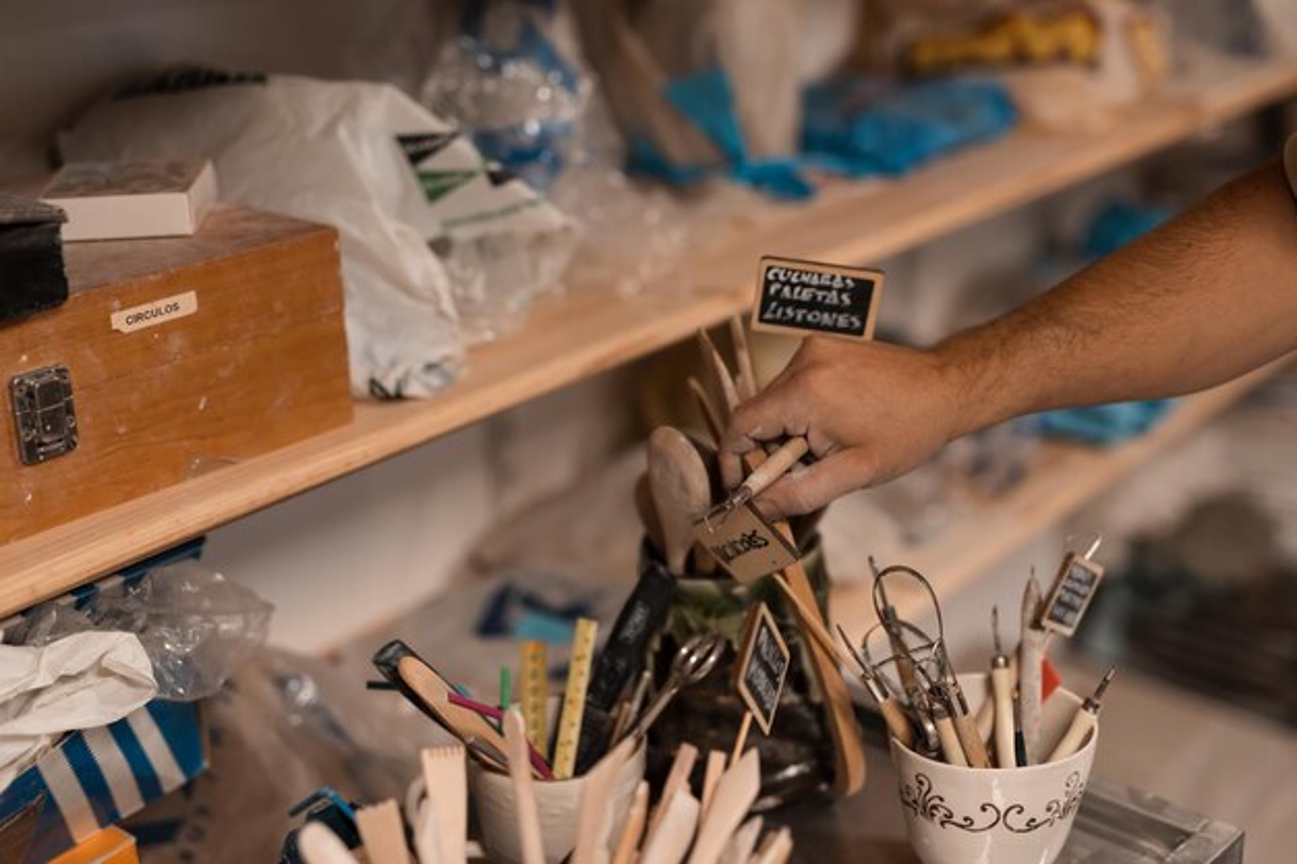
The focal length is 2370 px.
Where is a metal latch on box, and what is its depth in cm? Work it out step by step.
Position in the image: (44, 413)
Edges: (42, 369), (44, 461)
Size in the image = sqrt((44 - 42)^2 + (461 - 369)^2) = 92 px
True size ≈ 5.3 cm
Depth = focal length * true size / size in the image = 2370 * 5.3 / 92 = 136.5 cm
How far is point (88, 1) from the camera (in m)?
1.71
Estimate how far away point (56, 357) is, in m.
1.37
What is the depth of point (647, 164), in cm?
204.1
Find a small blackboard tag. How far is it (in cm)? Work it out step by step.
Position in the image: (817, 299)
Edges: (757, 295), (877, 303)
Size in the image = sqrt((877 - 757)^2 + (303 - 295)^2) = 120 px
True size ≈ 7.8 cm
Depth = focal length * true size / size in the image = 2370 * 7.8 / 120 = 154.1 cm
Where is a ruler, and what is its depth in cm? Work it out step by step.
Position in the image: (574, 697)
Edges: (560, 778), (587, 618)
Size in the image = sqrt((587 - 560)^2 + (778 - 618)^2) = 162 px
True size ≈ 10.4 cm
Depth = focal length * true size / size in the image = 2370 * 10.4 / 162 = 152.1 cm
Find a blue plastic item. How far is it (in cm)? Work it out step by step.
Position in the image: (900, 123)
Edges: (802, 133), (1016, 110)
Size in the image = sqrt((1016 - 802)^2 + (133 - 110)^2) = 215 px
True size ≈ 20.3 cm
Depth = focal length * true size / size in the image = 2370 * 20.3 / 215 = 223.8 cm
